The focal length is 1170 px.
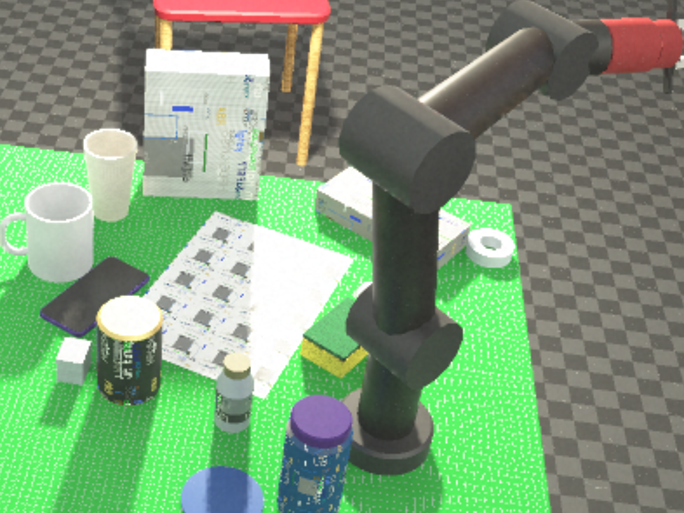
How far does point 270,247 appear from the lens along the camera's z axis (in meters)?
1.596

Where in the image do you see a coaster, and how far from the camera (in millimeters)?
(221, 499), 1249 millimeters

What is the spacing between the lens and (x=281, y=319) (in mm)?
1487

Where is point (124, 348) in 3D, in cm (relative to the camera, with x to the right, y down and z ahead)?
(-23.8, 10.2, 127.7)

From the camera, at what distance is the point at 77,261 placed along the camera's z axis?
1.480 m

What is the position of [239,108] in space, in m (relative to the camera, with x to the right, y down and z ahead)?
(-0.138, -0.200, 1.575)

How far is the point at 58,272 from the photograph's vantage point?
1.477 metres

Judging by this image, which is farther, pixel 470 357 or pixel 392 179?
pixel 470 357

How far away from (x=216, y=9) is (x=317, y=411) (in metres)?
1.853

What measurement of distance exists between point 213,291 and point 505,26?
0.500m

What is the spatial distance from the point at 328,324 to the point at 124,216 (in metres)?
0.357

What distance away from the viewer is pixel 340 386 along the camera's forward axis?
55.43 inches

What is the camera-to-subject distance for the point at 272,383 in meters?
1.397

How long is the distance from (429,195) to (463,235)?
590 millimetres

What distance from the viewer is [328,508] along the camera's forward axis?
1223 mm

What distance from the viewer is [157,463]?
128.1cm

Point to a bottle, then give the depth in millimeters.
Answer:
(234,393), 1290 millimeters
